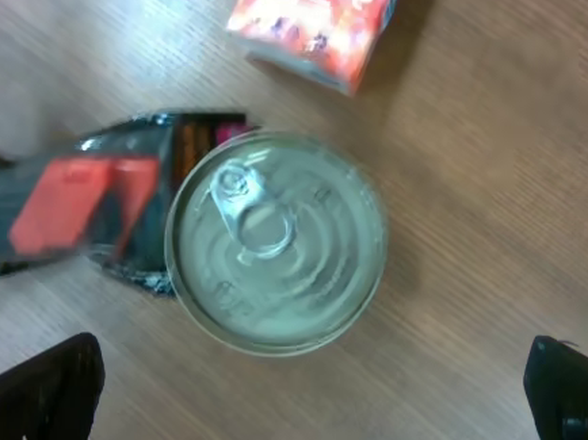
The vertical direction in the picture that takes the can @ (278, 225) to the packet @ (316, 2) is up.
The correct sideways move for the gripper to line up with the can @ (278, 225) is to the left.
